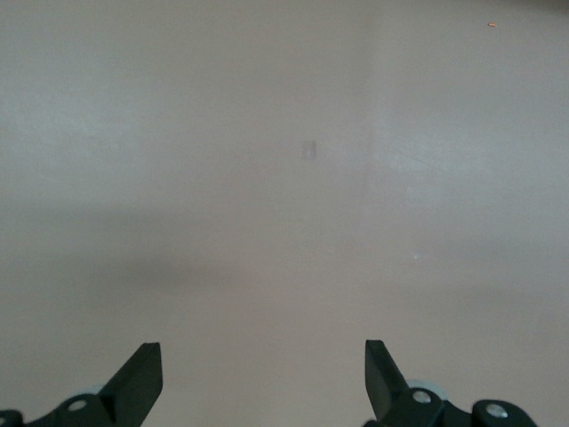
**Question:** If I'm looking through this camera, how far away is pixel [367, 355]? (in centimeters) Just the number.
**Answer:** 14.5

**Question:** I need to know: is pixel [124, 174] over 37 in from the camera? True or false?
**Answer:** False.

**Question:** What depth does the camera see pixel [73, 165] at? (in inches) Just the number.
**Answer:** 20.7

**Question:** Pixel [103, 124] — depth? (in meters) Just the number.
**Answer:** 0.520

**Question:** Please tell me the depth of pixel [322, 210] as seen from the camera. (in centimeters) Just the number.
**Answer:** 54.8

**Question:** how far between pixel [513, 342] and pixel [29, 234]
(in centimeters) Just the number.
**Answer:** 81.6

